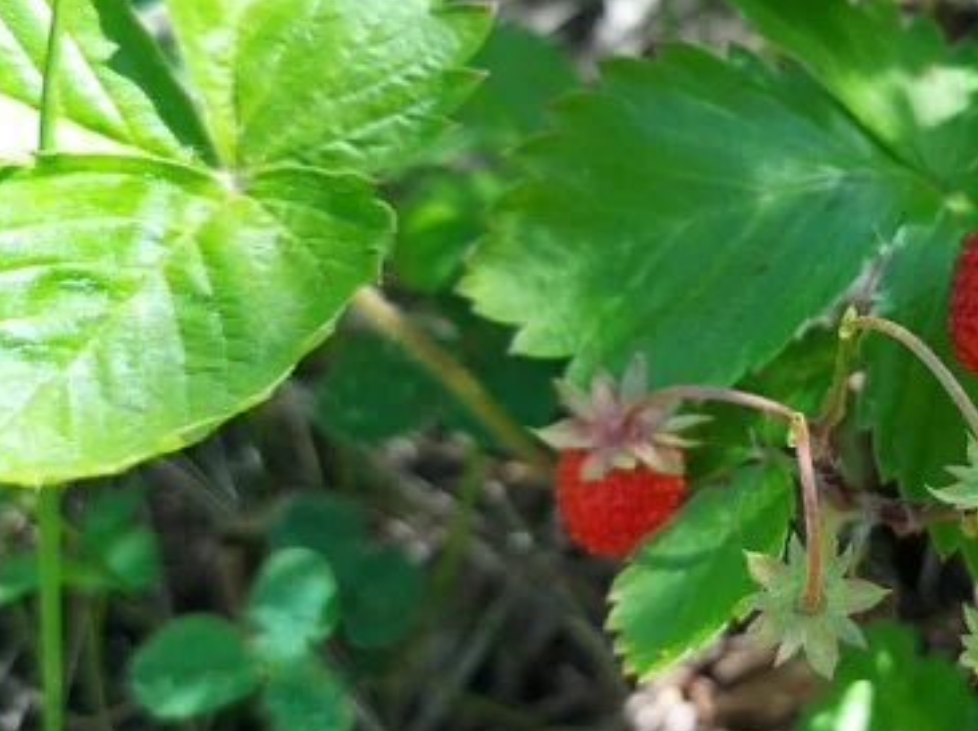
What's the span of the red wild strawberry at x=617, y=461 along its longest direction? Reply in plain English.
The longest measurement of the red wild strawberry at x=617, y=461 is around 15 millimetres.

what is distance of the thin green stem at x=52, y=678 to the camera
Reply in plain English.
The distance between the lens and the thin green stem at x=52, y=678 is 227 millimetres.

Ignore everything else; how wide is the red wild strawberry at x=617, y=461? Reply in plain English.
From the image, the width of the red wild strawberry at x=617, y=461 is estimated at 10 millimetres.

